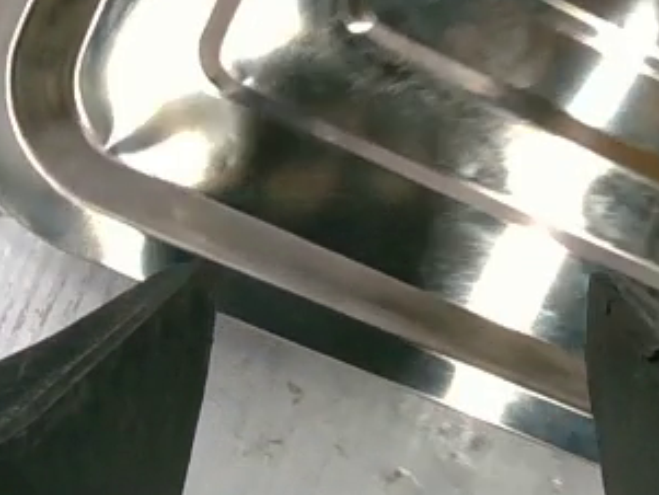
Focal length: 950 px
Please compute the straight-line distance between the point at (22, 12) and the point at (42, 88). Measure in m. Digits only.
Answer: 0.016
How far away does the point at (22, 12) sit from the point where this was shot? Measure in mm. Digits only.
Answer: 187
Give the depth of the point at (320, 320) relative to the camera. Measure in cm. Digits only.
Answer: 20.0
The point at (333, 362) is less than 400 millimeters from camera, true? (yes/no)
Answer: Yes
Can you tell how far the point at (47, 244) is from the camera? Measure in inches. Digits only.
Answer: 8.0
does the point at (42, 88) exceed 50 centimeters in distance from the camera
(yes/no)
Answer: No
